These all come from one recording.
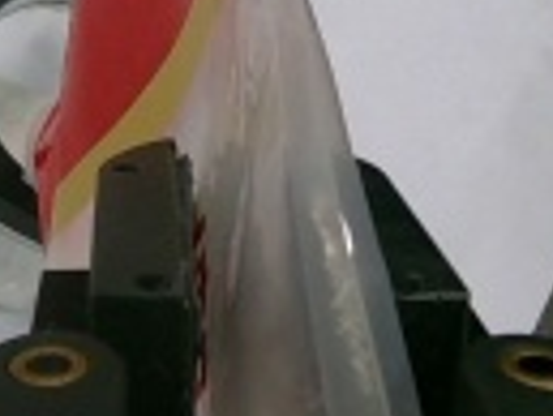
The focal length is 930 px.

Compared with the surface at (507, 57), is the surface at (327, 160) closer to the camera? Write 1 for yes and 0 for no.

1

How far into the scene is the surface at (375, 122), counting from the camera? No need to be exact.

400 millimeters

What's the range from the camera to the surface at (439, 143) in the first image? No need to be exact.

419 millimeters

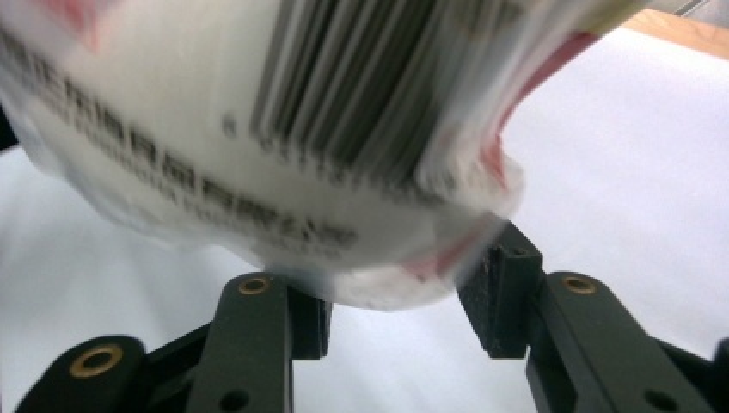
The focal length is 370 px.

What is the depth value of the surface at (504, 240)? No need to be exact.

80 millimeters

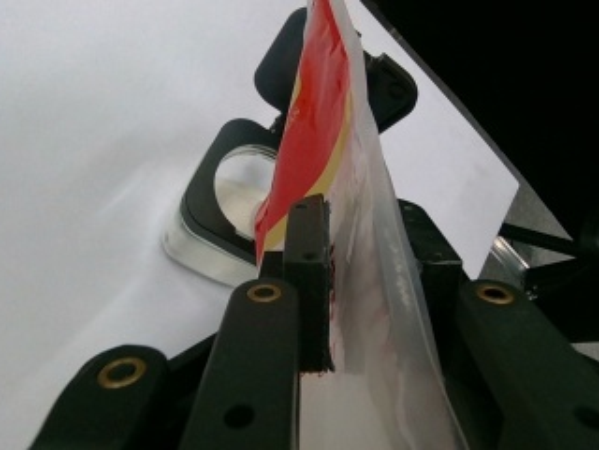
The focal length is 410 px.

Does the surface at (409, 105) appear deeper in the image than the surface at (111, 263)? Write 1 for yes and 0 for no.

0

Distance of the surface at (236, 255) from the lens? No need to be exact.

220 millimeters

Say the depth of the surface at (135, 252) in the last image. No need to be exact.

264 millimeters

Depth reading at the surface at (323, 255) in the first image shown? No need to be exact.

83 millimeters

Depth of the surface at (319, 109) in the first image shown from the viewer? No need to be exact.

88 millimeters

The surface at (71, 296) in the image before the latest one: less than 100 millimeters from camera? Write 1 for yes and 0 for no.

0

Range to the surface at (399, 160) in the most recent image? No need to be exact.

396 millimeters

